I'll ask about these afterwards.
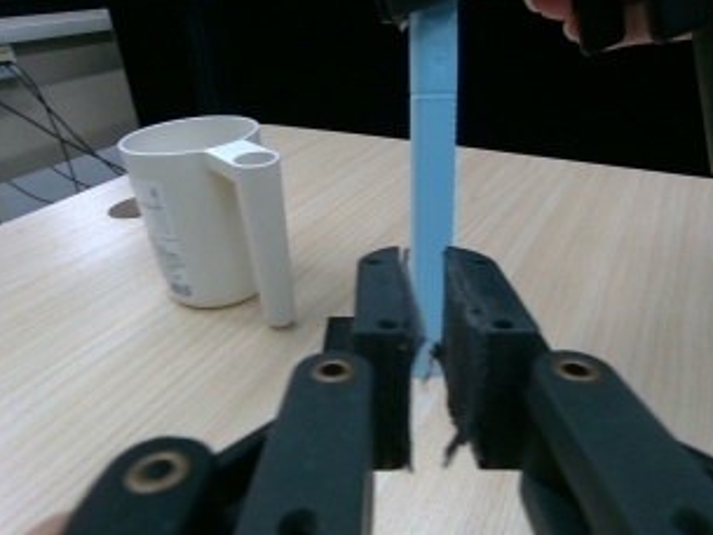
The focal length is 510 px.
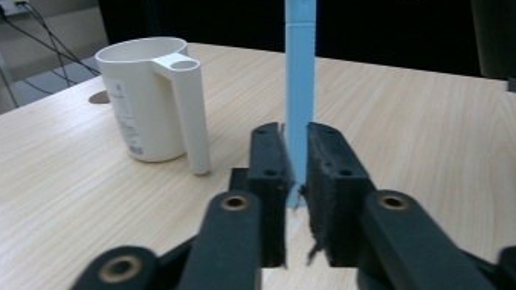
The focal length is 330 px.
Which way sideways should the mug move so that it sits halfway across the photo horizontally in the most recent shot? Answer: Right
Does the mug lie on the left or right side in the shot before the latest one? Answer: Left
